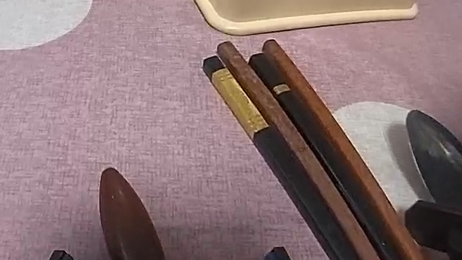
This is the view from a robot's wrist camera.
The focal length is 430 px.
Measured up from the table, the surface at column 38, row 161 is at 0 mm.
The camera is 127 mm above the table.
